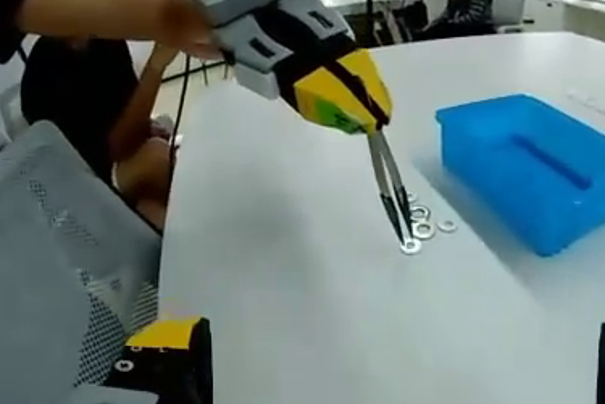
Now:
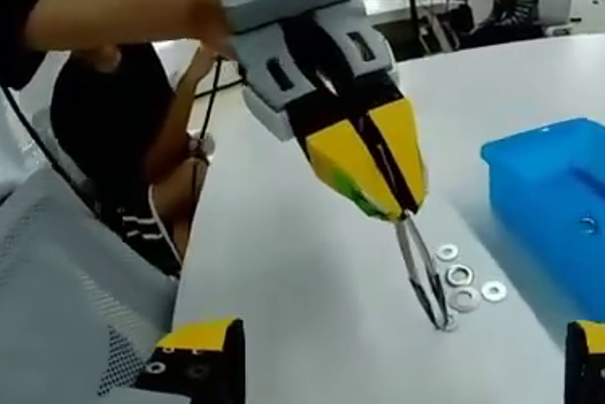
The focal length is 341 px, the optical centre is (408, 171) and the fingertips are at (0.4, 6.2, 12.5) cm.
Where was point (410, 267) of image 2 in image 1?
[380, 181]
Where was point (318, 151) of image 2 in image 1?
[305, 91]
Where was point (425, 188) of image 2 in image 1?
[390, 106]
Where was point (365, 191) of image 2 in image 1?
[347, 112]
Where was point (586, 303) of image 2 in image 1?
[527, 235]
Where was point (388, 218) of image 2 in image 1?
[364, 131]
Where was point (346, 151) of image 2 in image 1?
[327, 87]
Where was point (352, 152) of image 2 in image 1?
[333, 87]
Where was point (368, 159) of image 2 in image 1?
[346, 90]
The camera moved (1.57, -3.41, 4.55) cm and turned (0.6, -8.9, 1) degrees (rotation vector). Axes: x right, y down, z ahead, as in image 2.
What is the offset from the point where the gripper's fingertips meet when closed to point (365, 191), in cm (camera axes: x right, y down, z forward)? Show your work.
In image 1: (347, 112)
Lens distortion: small
Without the rotation = (347, 112) rotated by (-0.6, 8.9, -1) degrees = (400, 117)
Disparity in y = 117 - 191 = -74 px
Pixels from centre = 117 - 171 = -54 px
Depth = (focal length * move down - pixels from centre * move ahead) / disparity = (341 * (-3.41) - (-54) * 4.55) / (-74) = (-1162.81 - (-245.7)) / (-74) = -917.11 / (-74) = 12.4 cm
Right of the camera = (x - centre x) * depth / focal length = (365 - 408) * 12.4 / 341 = -1.6 cm
Down from the camera = (y - centre y) * depth / focal length = (191 - 171) * 12.4 / 341 = 0.7 cm
From the fingertips = (right, down, depth) - fingertips = (-1.6, 0.7, 12.4) - (0.4, 6.2, 12.5) = (-2.0, -5.5, -0.1) cm
If I closed now, would that point be between the fingertips? no
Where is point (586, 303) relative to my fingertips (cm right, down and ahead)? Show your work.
In image 1: (527, 235)
Lens distortion: too large to triangulate
Estimated depth ≈ 17.3 cm
Right of the camera ≈ 10.6 cm
Down from the camera ≈ 7.9 cm
From the fingertips = (right, down, depth) - fingertips = (10.6, 7.9, 17.3) - (0.4, 6.2, 12.5) = (10.2, 1.7, 4.8) cm
If I closed now, would that point be between the fingertips? no
